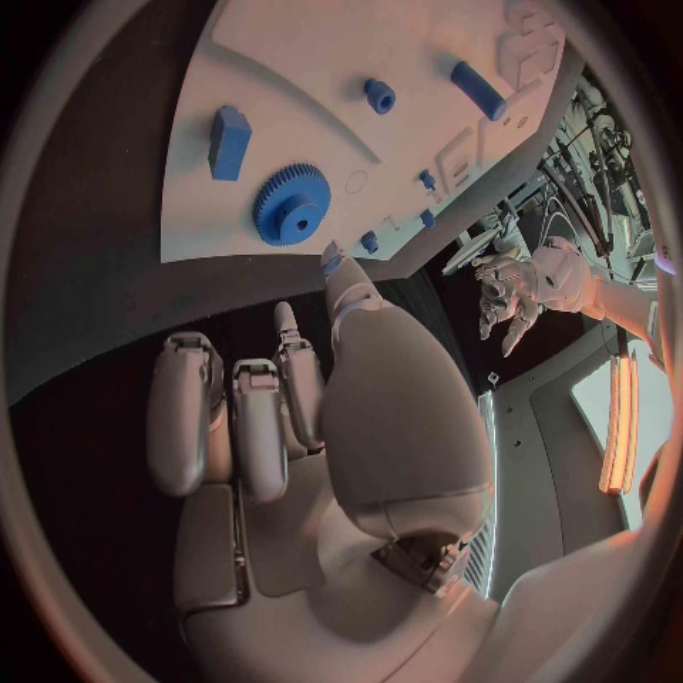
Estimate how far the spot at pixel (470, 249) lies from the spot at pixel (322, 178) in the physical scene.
Around 172.2 cm.

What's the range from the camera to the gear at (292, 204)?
Depth: 11.2 cm.

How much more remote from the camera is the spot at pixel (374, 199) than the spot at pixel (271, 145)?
Looks like 10.0 cm.

